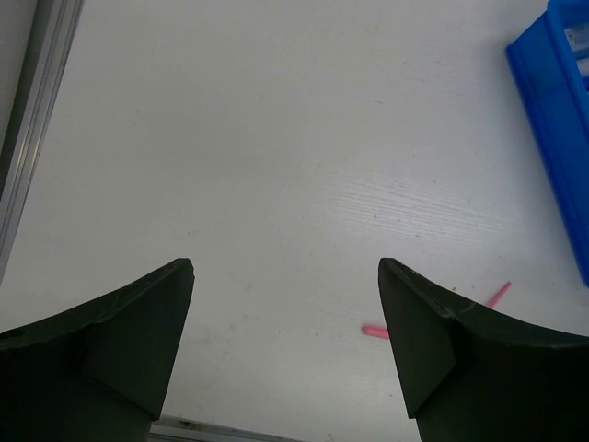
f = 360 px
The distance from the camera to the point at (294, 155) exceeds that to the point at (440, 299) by 0.35 metres.
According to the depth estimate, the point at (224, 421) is 0.41 metres from the camera.
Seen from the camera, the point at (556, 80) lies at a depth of 0.41 metres.
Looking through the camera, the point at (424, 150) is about 0.46 metres away.
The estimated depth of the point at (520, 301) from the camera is 0.44 metres.
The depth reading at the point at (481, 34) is 0.48 metres.
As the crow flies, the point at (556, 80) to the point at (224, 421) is 0.55 metres.
